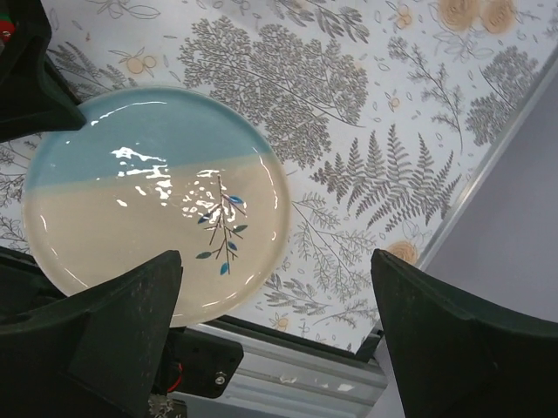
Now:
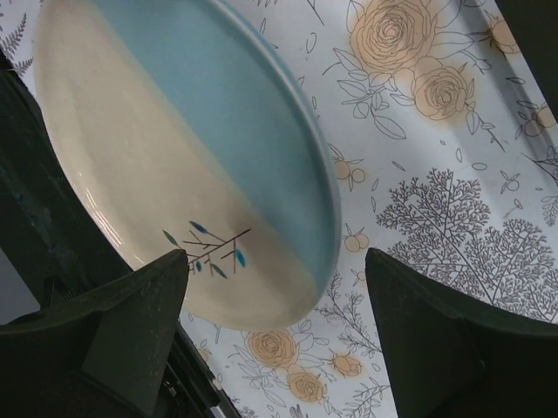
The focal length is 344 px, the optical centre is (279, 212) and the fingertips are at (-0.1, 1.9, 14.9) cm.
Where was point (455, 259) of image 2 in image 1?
[251, 79]
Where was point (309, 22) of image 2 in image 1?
out of view
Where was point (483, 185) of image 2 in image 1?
[229, 16]
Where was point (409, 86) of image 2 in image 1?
out of view
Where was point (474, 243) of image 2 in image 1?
[253, 59]
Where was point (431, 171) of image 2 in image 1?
[193, 27]
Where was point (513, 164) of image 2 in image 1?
out of view
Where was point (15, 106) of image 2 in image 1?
out of view
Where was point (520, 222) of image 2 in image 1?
[267, 27]
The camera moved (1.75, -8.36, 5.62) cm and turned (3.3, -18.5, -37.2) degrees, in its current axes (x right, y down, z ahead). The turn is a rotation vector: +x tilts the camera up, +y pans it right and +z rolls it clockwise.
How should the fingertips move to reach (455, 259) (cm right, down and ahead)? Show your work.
In image 1: (251, 79)
Lens distortion: small
Corrected for the turn = (251, 79) rotated by (-3.3, 18.5, 37.2) degrees = (441, 139)
Shift in y = 139 - 259 = -120 px
Pixels from centre = 139 - 212 = -73 px
Depth = (focal length * move down - pixels from centre * move ahead) / shift = (344 * (-8.36) - (-73) * 5.62) / (-120) = (-2875.84 - (-410.26)) / (-120) = -2465.58 / (-120) = 20.5 cm
Right of the camera ≈ 10.6 cm
Down from the camera ≈ 2.9 cm
From the fingertips = (right, down, depth) - fingertips = (10.6, 2.9, 20.5) - (-0.1, 1.9, 14.9) = (10.7, 1.0, 5.6) cm
If I closed now, would that point be between the fingertips? no
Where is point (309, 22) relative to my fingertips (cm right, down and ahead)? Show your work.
In image 1: out of view, so can't triangulate
Depth by eye ≈ 19.1 cm
Right of the camera ≈ 1.7 cm
Down from the camera ≈ -10.7 cm
From the fingertips = (right, down, depth) - fingertips = (1.7, -10.7, 19.1) - (-0.1, 1.9, 14.9) = (1.8, -12.6, 4.2) cm
If I closed now, would that point be between the fingertips? no
